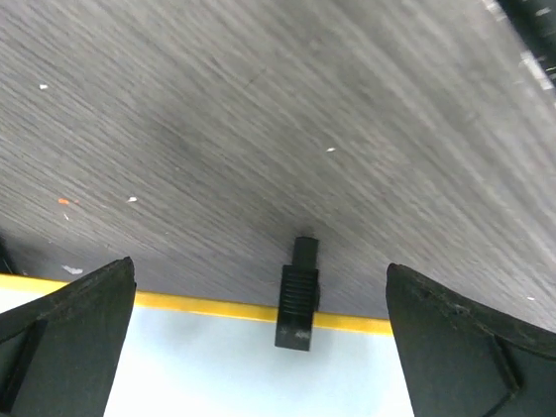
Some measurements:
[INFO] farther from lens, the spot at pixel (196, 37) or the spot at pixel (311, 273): The spot at pixel (311, 273).
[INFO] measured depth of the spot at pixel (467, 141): 13.3 cm.
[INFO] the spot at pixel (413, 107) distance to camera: 12.7 cm.
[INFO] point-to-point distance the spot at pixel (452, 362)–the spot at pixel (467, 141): 6.9 cm.
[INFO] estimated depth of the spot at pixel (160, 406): 15.7 cm.
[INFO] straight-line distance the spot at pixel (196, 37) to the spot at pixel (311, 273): 8.4 cm.
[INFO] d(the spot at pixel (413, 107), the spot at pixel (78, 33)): 9.9 cm.
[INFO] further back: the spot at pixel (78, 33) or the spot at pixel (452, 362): The spot at pixel (78, 33).
